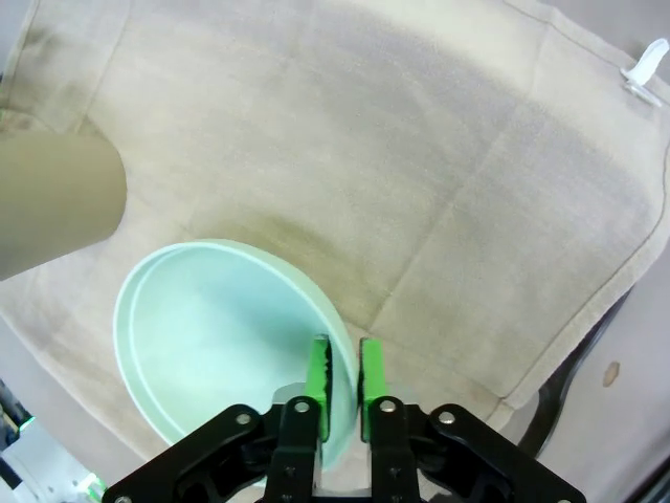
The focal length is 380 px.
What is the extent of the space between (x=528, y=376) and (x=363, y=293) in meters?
0.089

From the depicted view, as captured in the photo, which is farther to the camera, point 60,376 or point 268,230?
point 60,376

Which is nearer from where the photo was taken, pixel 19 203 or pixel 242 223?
pixel 19 203

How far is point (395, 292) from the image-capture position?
0.174m

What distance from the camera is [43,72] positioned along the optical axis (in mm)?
191

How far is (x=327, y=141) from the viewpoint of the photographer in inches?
6.58

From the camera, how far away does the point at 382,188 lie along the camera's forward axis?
167mm

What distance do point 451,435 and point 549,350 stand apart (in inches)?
3.58

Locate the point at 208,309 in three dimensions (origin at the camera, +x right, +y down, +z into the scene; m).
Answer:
(-0.057, 0.023, 0.163)

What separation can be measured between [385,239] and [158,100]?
0.468 feet

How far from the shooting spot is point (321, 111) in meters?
0.164

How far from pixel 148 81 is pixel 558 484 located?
246 millimetres

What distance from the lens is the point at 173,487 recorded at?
0.235 feet

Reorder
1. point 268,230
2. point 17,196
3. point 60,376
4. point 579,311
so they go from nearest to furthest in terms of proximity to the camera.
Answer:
1. point 17,196
2. point 579,311
3. point 268,230
4. point 60,376

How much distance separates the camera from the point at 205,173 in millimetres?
184

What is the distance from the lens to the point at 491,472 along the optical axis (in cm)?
7.8

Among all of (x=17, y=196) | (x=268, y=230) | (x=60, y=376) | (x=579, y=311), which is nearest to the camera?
(x=17, y=196)

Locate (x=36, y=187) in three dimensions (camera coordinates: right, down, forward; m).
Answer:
(-0.132, -0.032, 0.129)

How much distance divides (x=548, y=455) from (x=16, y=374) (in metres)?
0.480

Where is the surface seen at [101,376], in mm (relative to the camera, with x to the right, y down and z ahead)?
(-169, 84, 229)

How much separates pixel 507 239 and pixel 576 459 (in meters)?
0.151

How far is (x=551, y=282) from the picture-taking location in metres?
0.157

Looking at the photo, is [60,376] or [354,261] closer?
[354,261]
